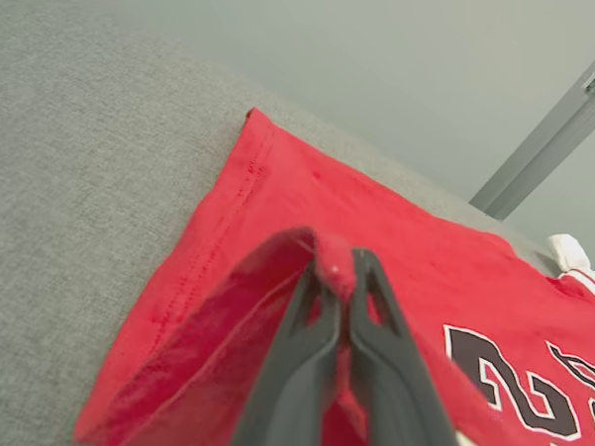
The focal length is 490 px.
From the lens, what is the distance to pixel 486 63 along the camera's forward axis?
629mm

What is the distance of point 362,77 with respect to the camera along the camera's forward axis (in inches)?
26.04

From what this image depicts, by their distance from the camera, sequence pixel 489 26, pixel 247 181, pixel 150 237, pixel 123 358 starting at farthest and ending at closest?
pixel 489 26, pixel 247 181, pixel 150 237, pixel 123 358

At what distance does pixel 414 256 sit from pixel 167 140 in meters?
0.151

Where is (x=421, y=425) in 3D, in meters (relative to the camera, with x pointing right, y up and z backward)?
(0.017, -0.028, -0.066)

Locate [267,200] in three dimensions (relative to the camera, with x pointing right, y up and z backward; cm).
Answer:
(-1.5, 1.2, -24.8)

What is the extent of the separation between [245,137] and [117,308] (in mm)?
134

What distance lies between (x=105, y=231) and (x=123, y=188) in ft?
0.096

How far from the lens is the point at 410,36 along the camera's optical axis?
62.2 centimetres

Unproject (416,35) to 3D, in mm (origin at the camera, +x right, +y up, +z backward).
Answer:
(152, 241, -620)

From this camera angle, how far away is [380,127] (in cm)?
70.0

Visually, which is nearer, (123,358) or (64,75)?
(123,358)

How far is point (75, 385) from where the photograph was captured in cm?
15.2

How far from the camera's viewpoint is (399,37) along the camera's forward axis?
0.624 meters

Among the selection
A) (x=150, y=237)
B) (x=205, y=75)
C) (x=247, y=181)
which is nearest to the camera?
(x=150, y=237)

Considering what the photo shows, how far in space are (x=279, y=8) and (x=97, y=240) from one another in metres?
0.517

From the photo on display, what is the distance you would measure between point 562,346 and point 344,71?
1.561ft

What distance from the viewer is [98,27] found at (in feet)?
1.032

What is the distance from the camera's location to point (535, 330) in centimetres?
28.6

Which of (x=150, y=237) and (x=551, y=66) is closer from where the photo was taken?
(x=150, y=237)

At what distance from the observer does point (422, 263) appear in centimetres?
28.3

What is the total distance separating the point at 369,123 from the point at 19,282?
23.21 inches

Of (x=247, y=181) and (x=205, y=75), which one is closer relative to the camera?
(x=247, y=181)
